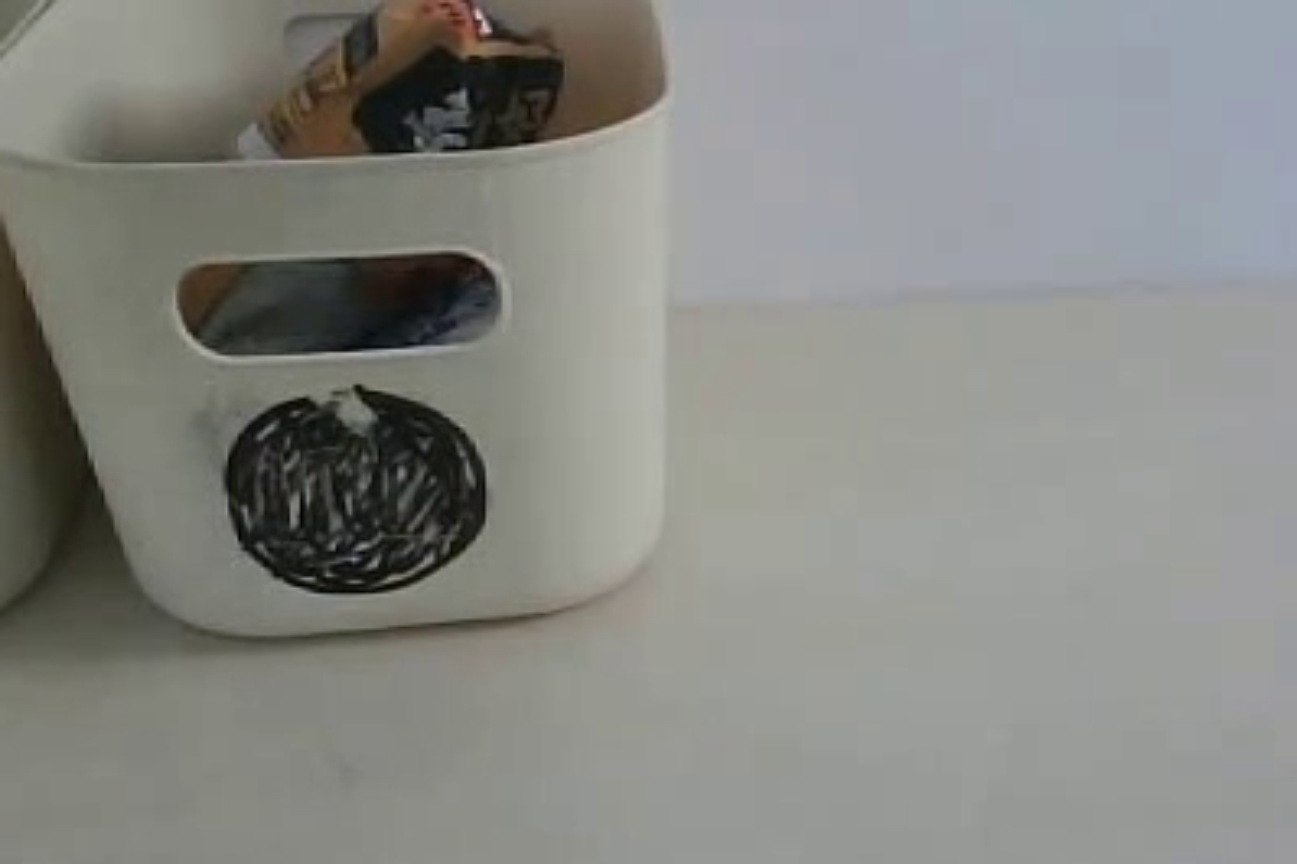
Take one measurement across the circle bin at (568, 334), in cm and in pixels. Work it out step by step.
Actual span ≈ 15.9 cm
Opposite edges: (27, 290), (666, 290)
Span in pixels = 666 - 27 = 639 px
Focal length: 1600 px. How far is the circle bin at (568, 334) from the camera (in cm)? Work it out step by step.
Depth = focal length × actual span / span in pixels = 1600 × 15.9 / 639 = 39.8 cm
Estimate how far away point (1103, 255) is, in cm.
67.5
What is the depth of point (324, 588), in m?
0.45
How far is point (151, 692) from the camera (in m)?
0.45
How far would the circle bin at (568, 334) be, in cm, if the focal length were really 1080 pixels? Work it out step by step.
Depth = focal length × actual span / span in pixels = 1080 × 15.9 / 639 = 26.9 cm
